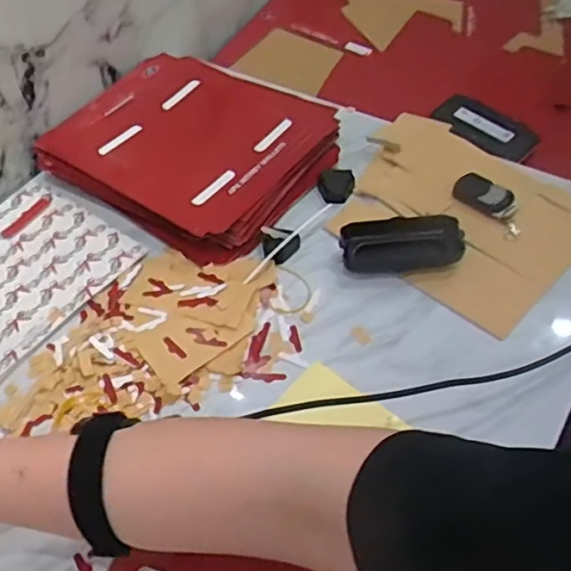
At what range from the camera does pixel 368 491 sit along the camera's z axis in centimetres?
31.5

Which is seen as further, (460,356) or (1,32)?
(1,32)

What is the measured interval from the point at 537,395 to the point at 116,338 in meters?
0.355

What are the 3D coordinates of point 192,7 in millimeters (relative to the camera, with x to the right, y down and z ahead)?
(-123, -369, 838)

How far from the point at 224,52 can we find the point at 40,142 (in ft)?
1.159

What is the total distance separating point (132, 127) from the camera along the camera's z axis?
695 mm

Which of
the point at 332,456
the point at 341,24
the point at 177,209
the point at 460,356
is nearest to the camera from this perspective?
the point at 332,456

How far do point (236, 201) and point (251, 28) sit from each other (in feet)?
1.451

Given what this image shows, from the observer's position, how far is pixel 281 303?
1.904 ft

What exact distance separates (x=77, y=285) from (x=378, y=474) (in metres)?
0.391

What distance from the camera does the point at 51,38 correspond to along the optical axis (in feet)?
2.211

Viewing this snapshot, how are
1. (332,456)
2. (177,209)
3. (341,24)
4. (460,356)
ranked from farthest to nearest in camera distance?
(341,24), (177,209), (460,356), (332,456)

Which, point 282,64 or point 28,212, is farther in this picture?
point 282,64

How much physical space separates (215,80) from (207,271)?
0.864 ft

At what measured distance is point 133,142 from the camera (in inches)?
27.11

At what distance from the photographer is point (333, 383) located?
0.517m

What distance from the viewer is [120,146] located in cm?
68.4

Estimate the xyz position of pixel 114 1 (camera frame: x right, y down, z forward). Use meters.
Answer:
(-0.197, -0.327, 0.726)

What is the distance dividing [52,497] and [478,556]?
22.4 centimetres

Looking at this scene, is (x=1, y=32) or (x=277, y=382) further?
(x=1, y=32)

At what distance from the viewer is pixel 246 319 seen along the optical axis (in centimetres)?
56.4

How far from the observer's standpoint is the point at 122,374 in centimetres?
53.3

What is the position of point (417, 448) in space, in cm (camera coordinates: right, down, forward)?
(6.7, 8.3, 32.4)
